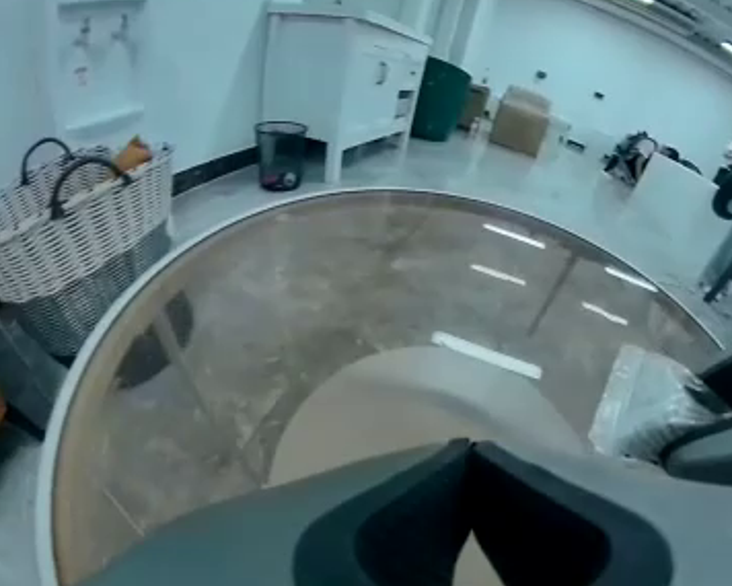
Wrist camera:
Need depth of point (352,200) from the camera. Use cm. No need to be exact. 38 centimeters
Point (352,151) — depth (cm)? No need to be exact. 200 centimeters
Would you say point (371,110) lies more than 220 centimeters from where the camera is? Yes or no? no
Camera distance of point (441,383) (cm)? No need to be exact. 47 centimeters
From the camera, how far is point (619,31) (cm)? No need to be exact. 299 centimeters
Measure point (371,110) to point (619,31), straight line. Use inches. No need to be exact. 209 inches
